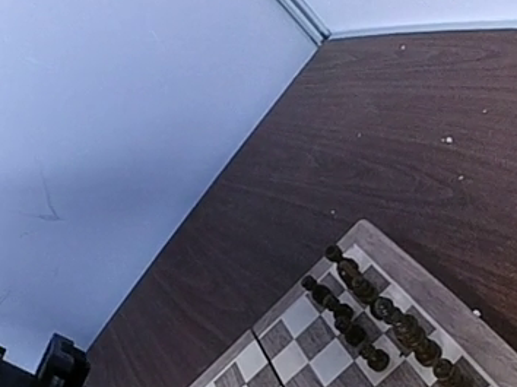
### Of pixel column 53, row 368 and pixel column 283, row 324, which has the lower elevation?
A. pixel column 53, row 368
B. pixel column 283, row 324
B. pixel column 283, row 324

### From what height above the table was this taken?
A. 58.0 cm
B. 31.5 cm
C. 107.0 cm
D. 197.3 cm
B. 31.5 cm

